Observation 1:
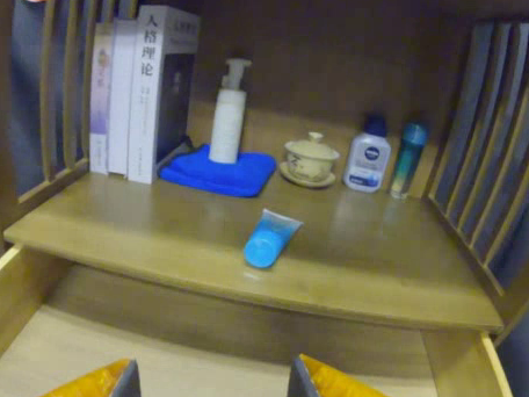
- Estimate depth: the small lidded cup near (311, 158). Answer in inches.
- 20.5 in
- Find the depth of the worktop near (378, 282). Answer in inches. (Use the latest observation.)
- 13.5 in
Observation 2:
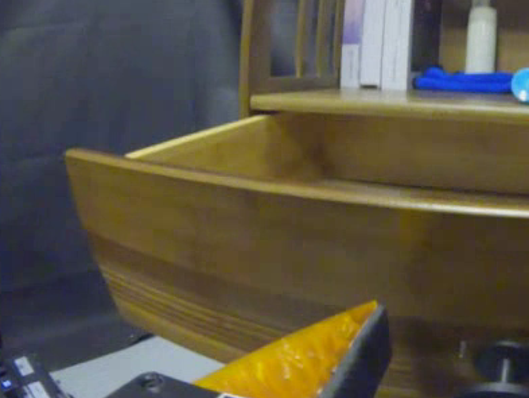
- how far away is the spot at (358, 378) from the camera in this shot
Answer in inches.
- 4.6 in
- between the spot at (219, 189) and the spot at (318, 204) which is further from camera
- The spot at (219, 189)
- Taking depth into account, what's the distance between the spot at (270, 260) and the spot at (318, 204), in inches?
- 1.6 in
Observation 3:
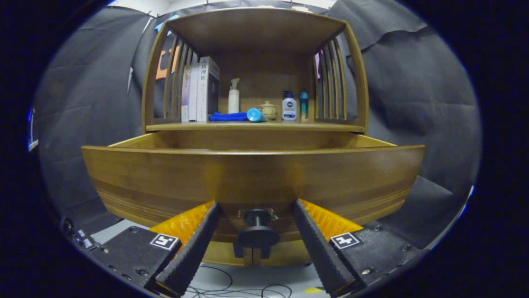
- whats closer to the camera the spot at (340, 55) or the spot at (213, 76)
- The spot at (340, 55)
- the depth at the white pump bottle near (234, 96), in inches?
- 21.8 in
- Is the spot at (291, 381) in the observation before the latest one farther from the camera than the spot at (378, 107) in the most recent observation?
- No
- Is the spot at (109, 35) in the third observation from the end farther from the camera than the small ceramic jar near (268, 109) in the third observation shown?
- No
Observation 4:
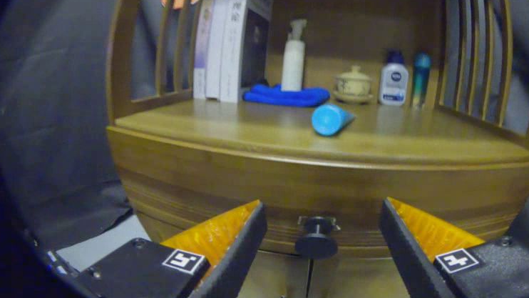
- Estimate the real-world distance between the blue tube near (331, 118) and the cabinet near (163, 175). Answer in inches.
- 7.5 in
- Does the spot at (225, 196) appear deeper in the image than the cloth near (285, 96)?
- No
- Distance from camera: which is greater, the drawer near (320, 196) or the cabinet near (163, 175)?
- The cabinet
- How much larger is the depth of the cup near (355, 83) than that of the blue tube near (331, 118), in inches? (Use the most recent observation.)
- 7.2 in
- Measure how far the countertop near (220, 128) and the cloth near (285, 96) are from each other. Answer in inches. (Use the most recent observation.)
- 7.0 in
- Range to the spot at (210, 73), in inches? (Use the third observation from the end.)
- 45.1 in
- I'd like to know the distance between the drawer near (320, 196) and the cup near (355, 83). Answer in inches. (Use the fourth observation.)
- 11.9 in
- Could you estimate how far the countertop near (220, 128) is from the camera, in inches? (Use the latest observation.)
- 9.4 in
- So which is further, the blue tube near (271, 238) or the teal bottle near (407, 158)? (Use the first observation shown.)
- The teal bottle
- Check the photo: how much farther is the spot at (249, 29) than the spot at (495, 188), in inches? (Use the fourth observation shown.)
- 8.9 in
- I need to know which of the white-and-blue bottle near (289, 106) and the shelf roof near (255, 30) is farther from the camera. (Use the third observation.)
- The white-and-blue bottle
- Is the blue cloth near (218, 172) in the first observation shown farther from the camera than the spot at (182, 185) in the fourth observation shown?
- Yes
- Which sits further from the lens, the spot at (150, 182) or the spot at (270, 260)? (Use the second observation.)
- The spot at (150, 182)
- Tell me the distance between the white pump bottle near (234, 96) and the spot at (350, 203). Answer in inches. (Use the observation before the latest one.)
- 21.9 in
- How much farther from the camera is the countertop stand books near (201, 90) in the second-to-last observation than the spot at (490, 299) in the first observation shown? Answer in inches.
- 4.1 in
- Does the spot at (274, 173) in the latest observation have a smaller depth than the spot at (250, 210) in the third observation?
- No
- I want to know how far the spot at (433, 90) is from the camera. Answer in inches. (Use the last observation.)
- 16.0 in
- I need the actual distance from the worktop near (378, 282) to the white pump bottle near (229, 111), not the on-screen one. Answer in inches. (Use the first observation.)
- 13.8 in
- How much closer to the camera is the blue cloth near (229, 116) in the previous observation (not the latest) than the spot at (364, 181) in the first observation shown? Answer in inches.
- 3.6 in
